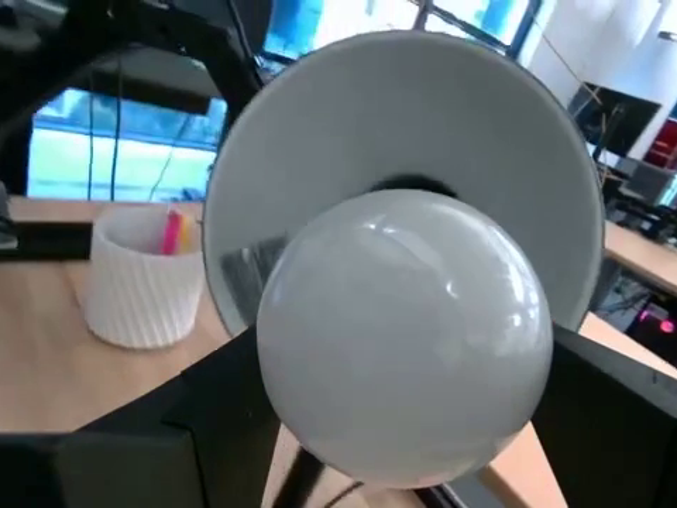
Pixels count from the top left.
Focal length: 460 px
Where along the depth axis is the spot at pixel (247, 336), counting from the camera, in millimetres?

89 mm

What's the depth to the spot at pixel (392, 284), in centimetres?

7.5 cm

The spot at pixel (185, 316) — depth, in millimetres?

525 mm

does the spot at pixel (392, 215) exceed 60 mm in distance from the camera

yes

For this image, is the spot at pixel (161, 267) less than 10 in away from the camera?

no

